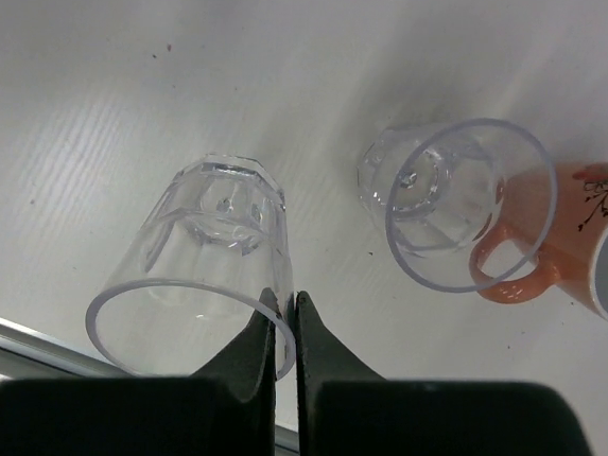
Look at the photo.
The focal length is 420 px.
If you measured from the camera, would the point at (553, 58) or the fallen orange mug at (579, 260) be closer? fallen orange mug at (579, 260)
